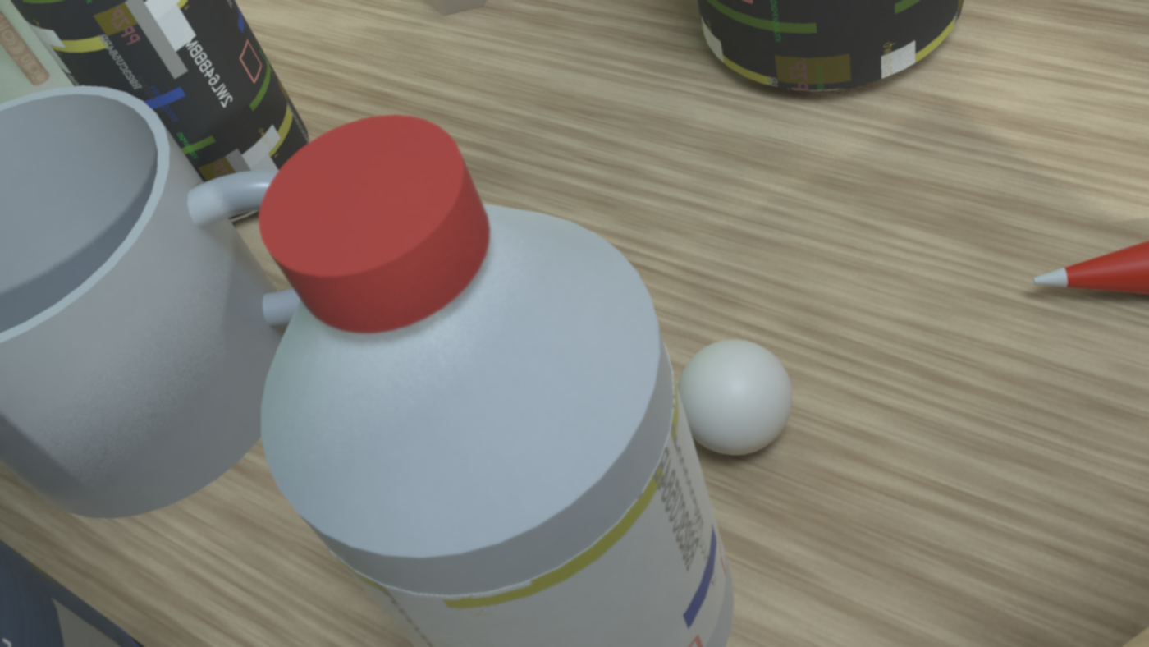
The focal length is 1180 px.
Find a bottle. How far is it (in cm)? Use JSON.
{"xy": [481, 408], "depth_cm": 17.1}
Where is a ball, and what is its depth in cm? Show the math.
Position in the image: (735, 396)
Edges: (721, 341), (753, 452)
Apparent size = sqrt((753 - 721)^2 + (452 - 341)^2) = 116 px
Real size ≈ 2.7 cm
Depth = focal length * real size / apparent size = 1180 * 2.7 / 116 = 27.5 cm
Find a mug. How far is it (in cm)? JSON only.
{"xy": [139, 329], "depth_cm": 27.8}
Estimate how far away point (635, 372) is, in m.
0.184
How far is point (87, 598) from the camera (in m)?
0.307
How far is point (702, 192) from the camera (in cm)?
34.2
